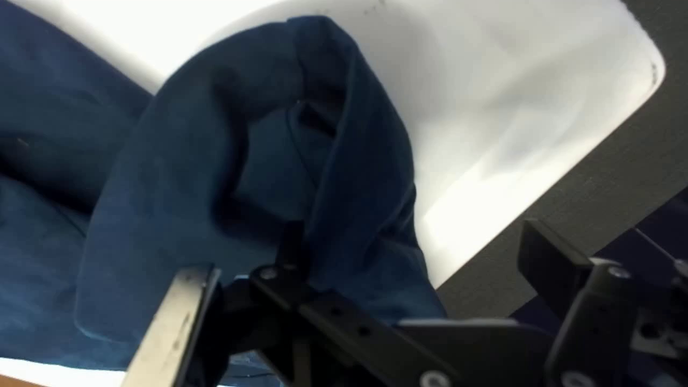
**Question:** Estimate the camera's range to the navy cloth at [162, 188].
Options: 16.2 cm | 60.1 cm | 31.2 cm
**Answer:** 16.2 cm

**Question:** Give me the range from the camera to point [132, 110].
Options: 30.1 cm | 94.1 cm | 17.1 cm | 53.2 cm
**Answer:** 17.1 cm

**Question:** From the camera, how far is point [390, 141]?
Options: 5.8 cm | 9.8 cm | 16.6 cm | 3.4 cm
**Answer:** 16.6 cm

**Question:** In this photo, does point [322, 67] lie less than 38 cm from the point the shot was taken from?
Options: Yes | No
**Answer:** Yes

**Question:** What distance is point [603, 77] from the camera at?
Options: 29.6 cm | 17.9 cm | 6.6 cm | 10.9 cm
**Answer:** 17.9 cm

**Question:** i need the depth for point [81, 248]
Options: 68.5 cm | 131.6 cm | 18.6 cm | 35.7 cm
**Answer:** 18.6 cm

